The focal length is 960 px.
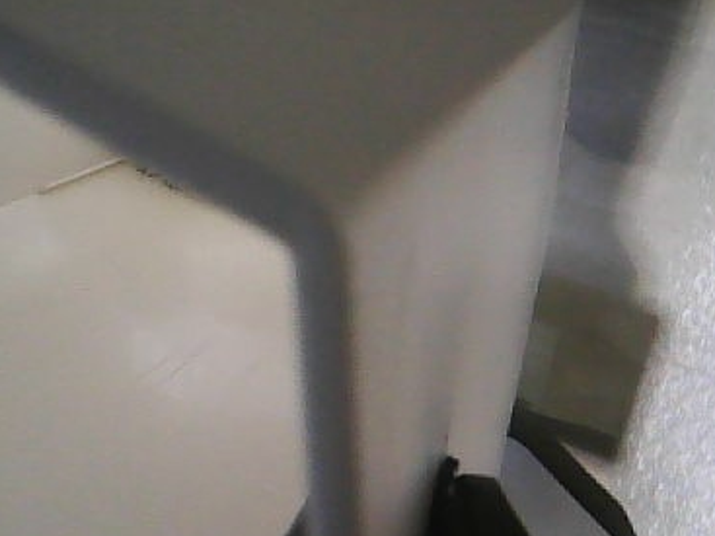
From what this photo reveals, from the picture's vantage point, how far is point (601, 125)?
28.63 inches

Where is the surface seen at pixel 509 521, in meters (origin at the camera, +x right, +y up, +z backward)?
(0.016, -0.027, -0.100)

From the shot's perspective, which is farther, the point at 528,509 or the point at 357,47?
the point at 528,509

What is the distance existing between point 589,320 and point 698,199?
0.407 ft

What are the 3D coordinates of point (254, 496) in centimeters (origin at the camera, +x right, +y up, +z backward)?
(-3.5, -7.9, -33.2)

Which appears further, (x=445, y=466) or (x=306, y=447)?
(x=445, y=466)

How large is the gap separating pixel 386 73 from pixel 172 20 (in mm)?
21

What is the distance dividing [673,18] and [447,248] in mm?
654

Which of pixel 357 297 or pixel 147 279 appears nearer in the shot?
pixel 357 297

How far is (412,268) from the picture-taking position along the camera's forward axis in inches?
3.44

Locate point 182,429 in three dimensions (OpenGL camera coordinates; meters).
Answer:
(-0.064, -0.060, -0.357)

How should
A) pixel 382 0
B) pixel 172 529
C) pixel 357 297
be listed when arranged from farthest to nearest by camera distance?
pixel 172 529 → pixel 382 0 → pixel 357 297

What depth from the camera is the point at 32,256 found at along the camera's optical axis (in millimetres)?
455

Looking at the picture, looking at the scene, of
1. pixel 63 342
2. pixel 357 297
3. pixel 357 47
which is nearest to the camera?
pixel 357 297

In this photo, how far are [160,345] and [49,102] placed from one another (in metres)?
0.347

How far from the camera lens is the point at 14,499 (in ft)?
1.006

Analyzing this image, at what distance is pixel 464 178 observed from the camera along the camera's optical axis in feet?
0.336

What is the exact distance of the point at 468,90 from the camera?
10.0cm

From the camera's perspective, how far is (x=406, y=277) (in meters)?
0.085

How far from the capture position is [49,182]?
51.1 cm

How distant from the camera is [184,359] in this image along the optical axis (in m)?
0.410

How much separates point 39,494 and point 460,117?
26.0 centimetres

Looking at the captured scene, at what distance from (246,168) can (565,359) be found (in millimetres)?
723
